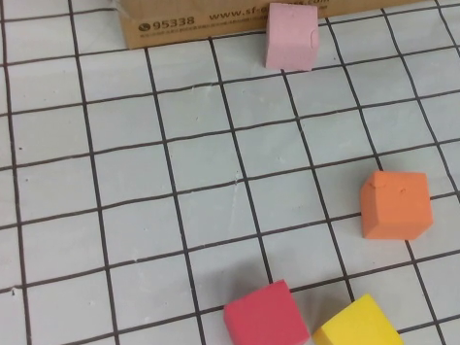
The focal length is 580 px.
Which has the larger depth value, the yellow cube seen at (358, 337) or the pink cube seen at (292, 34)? the pink cube
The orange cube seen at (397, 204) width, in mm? 48 millimetres
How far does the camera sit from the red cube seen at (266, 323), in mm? 331 millimetres
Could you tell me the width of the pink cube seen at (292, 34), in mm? 38 millimetres
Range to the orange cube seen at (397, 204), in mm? 369 millimetres
